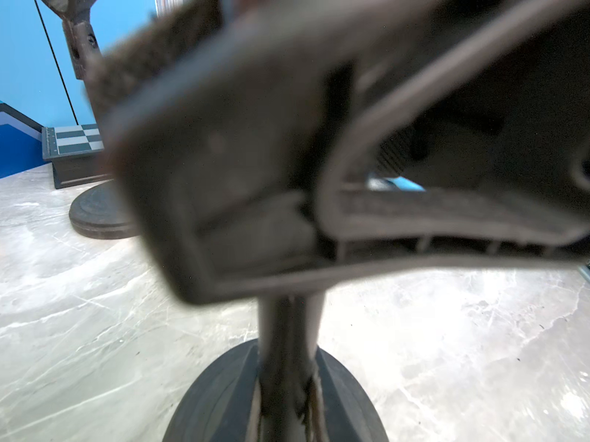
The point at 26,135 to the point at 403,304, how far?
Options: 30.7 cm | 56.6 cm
56.6 cm
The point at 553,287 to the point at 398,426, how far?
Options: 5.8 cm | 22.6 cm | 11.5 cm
22.6 cm
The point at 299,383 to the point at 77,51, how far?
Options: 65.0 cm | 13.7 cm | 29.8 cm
29.8 cm
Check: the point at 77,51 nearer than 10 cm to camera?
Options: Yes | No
No
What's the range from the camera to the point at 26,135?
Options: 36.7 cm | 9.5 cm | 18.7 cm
36.7 cm
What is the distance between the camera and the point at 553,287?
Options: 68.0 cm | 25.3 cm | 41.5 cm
25.3 cm
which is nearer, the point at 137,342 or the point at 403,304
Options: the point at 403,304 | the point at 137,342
the point at 137,342
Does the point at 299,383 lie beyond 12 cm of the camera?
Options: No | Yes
No
